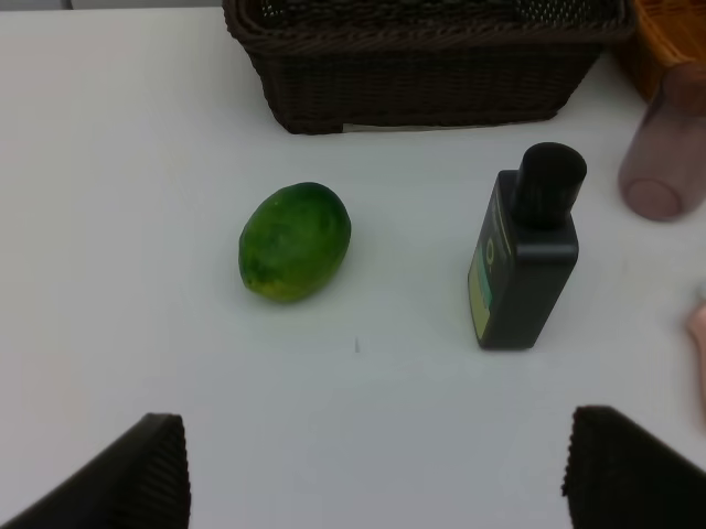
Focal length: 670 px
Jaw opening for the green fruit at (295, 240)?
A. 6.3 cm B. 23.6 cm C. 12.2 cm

A.

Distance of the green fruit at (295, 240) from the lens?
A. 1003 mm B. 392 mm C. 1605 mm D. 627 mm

B.

